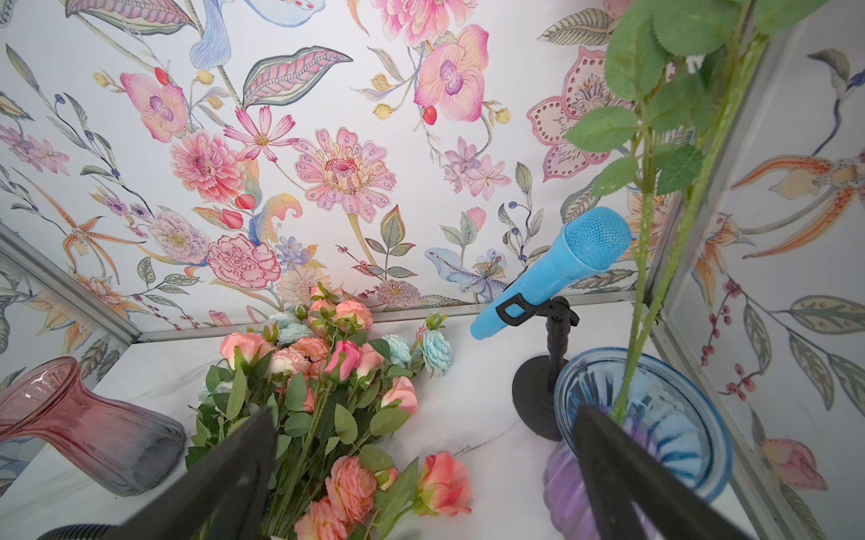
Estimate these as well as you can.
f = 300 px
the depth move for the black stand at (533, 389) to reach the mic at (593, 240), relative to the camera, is closer
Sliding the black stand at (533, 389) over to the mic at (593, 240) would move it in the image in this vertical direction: up.
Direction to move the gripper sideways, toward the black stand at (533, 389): right.
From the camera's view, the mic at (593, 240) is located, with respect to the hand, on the right.
